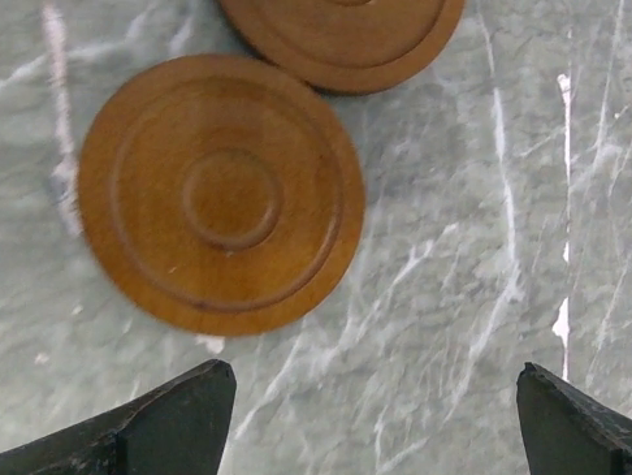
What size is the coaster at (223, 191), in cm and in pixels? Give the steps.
Real size ≈ 10.8 cm
Edges: (79, 195), (363, 195)
Apparent size = 363 - 79 = 284 px
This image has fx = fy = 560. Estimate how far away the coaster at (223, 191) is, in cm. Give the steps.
Distance = focal length · real size / apparent size = 560 · 10.8 / 284 = 21.3 cm
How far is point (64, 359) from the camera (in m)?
0.22
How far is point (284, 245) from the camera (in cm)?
23.4
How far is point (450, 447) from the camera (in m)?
0.29
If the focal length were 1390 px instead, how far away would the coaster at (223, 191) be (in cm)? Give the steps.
Distance = focal length · real size / apparent size = 1390 · 10.8 / 284 = 52.9 cm
